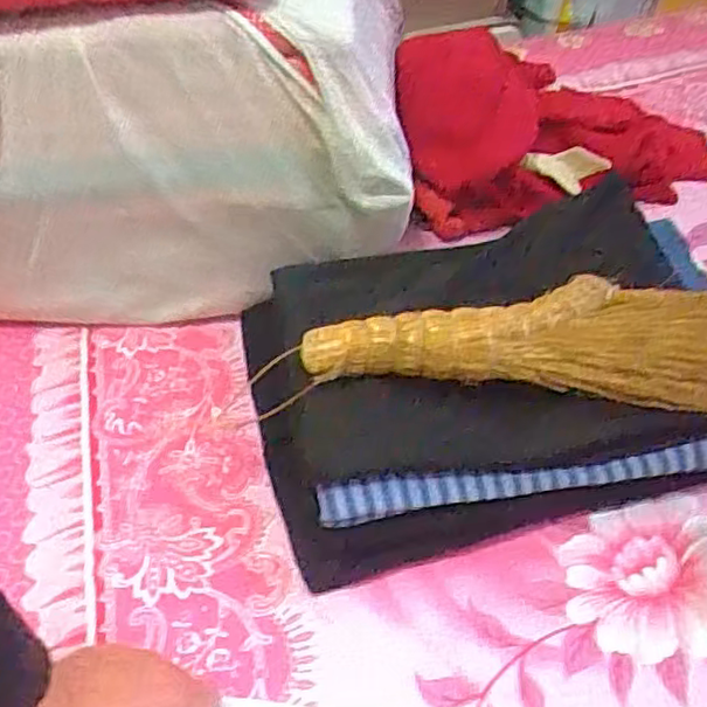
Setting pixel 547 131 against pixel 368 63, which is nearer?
pixel 368 63

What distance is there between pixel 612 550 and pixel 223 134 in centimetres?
41.8

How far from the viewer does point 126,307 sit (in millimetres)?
713

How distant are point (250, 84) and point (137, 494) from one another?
321mm

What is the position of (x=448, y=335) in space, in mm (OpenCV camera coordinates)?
(63, -12, 510)

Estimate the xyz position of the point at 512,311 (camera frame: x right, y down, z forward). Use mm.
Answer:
(109, -29, 524)

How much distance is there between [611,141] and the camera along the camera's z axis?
0.755m

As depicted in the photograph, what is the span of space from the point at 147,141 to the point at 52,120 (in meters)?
0.075

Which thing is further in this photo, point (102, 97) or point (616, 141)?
point (616, 141)

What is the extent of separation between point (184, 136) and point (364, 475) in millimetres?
304

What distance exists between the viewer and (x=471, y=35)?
2.379ft

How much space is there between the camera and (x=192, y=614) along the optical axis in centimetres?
51.3

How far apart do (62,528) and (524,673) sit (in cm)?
34.4

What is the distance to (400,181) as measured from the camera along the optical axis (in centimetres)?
59.3

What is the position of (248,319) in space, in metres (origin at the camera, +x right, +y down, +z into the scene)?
(-0.092, -0.030, 0.672)

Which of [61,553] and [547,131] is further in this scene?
[547,131]

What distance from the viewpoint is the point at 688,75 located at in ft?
3.026

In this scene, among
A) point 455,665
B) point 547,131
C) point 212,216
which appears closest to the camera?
point 455,665

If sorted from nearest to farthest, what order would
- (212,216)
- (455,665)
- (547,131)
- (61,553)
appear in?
1. (455,665)
2. (61,553)
3. (212,216)
4. (547,131)

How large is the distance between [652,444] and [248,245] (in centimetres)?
36.2

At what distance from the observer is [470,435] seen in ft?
1.662

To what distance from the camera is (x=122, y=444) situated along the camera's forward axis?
2.037 feet

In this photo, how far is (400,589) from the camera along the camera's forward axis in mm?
510
